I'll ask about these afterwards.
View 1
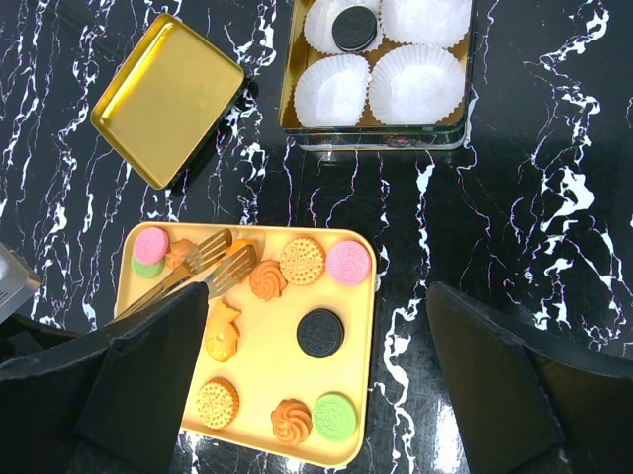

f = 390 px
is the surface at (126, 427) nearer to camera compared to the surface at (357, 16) Yep.
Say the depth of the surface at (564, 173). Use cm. Approximately 32.8 cm.
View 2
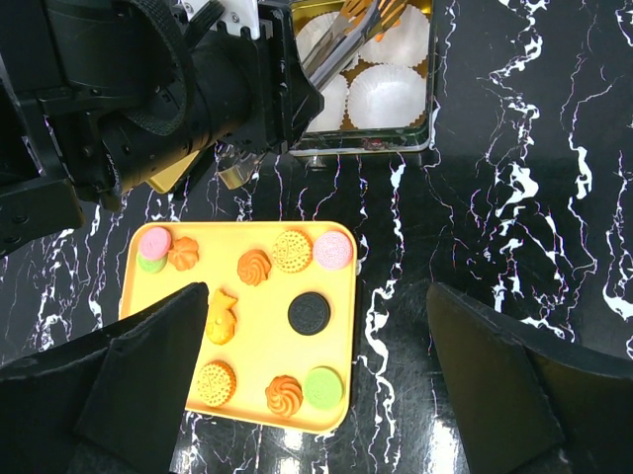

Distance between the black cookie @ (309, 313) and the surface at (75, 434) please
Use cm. Approximately 34.8 cm.
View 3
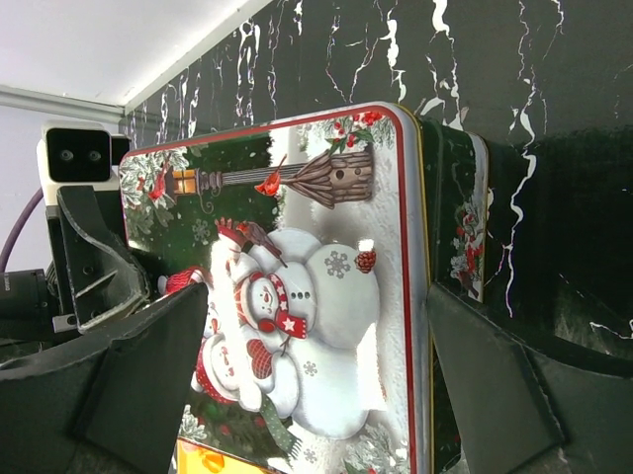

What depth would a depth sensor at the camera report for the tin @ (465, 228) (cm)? Approximately 15.8 cm.
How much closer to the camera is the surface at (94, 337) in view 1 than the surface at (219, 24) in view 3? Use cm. 32.4 cm.
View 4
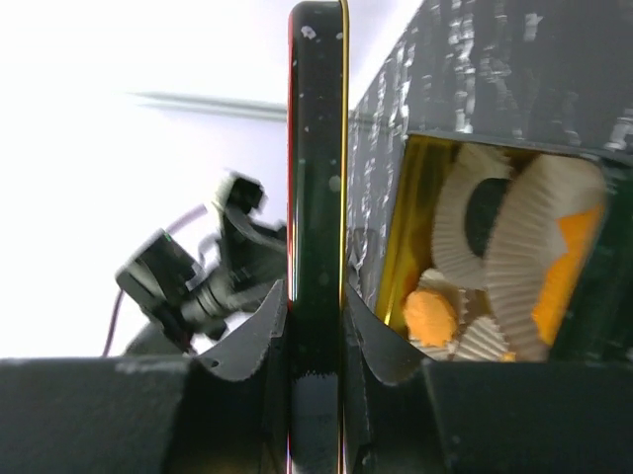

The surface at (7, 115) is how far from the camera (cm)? Approximately 77.5 cm.
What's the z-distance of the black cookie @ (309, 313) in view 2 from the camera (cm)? Approximately 41.4 cm.
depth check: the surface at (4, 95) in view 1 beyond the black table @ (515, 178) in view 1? Yep.
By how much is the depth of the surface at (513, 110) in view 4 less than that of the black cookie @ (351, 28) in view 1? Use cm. 16.0 cm.
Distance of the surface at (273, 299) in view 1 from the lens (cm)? Approximately 40.1 cm.
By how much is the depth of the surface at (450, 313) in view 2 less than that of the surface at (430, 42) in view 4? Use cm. 24.9 cm.
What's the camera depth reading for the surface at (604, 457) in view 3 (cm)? Approximately 6.0 cm.
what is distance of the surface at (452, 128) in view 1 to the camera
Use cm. Approximately 31.9 cm.
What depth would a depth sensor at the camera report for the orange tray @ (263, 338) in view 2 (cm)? Approximately 43.8 cm.
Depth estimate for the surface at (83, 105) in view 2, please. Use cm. Approximately 16.8 cm.
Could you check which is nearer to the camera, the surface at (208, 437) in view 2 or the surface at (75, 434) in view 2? The surface at (75, 434) in view 2.
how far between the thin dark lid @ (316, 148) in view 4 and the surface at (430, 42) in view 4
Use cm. Approximately 33.3 cm.
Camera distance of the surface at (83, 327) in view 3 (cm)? Approximately 23.7 cm.
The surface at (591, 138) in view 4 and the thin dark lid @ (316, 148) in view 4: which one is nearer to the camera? The thin dark lid @ (316, 148) in view 4.
